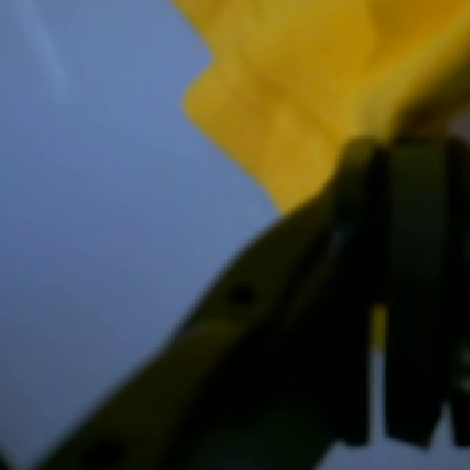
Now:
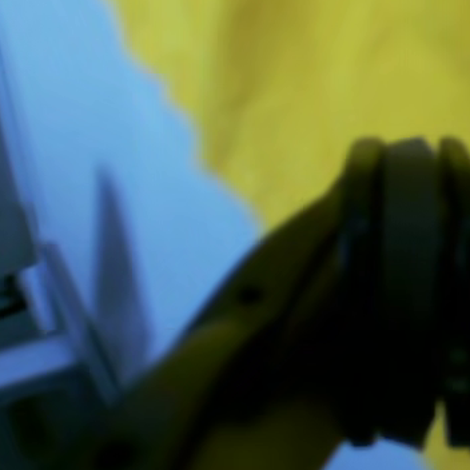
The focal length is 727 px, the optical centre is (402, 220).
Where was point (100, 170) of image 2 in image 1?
out of view
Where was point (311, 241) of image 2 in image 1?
on the gripper
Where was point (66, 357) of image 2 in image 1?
out of view
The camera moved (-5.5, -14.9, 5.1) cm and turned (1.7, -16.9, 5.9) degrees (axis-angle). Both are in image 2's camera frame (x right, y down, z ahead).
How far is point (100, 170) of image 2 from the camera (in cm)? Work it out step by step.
Match in image 1: out of view, so can't triangulate
Depth by eye ≈ 45.0 cm
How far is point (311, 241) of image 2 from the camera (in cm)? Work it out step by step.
Match in image 1: it moves with the camera, so can't triangulate
Depth by eye ≈ 9.5 cm
